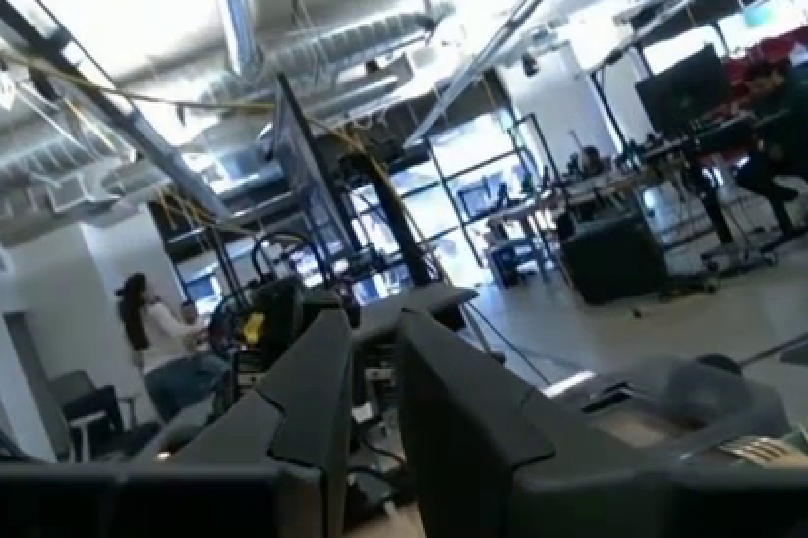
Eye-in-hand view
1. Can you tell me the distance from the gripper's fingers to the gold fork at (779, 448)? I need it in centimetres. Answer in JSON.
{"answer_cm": 41.8}
